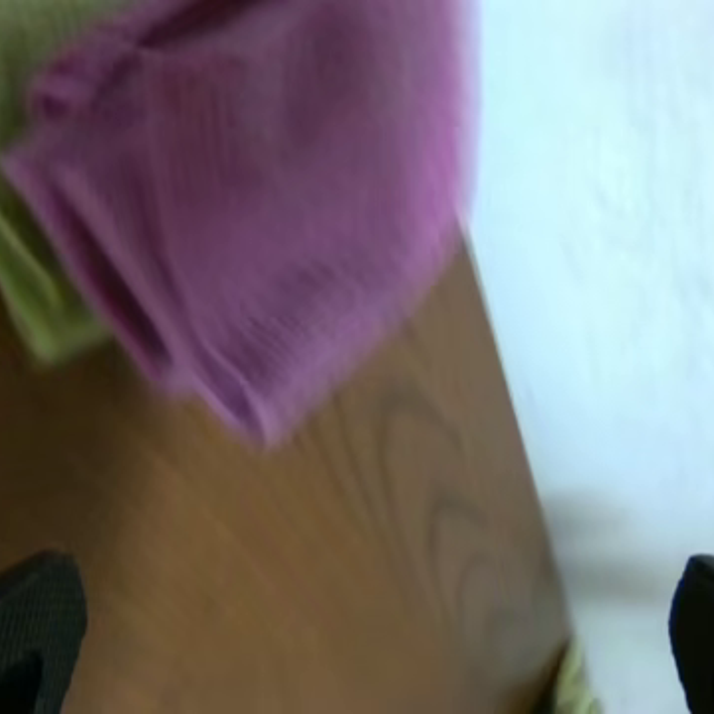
Relative to where the hand is now, is the soft orchid-purple microfibre cloth at column 237, row 167 left or right?
Pretty sure it's left.
Please estimate how far the soft orchid-purple microfibre cloth at column 237, row 167 lies ahead of the gripper tips along its pointing axis. Answer in metres.
Close to 0.117 meters.
What vertical offset, in the gripper frame, lies between the soft orchid-purple microfibre cloth at column 237, row 167 and the gripper's approach axis (metres)?
The soft orchid-purple microfibre cloth at column 237, row 167 is 0.040 meters up.
